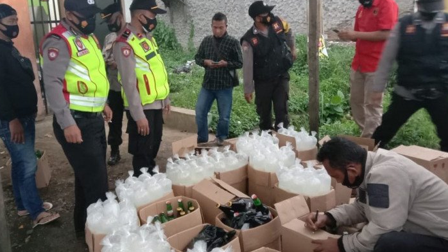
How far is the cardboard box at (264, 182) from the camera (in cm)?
324.6
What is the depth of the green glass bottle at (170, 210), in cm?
277.9
